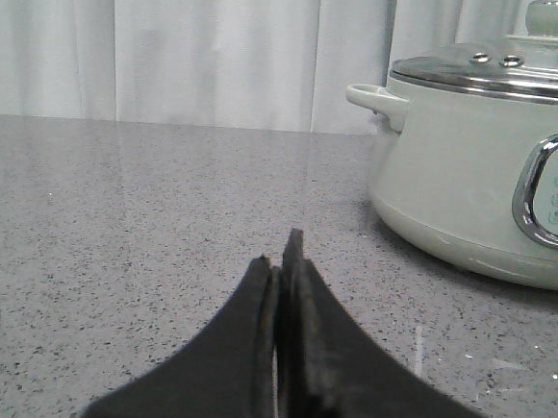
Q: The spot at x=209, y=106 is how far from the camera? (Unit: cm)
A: 76.4
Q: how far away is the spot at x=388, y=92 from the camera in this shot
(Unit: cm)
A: 37.3
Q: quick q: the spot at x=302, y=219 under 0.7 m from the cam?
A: yes
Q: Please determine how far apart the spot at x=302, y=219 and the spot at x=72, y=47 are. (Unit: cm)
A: 51.2
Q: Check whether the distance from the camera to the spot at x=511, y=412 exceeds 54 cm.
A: no
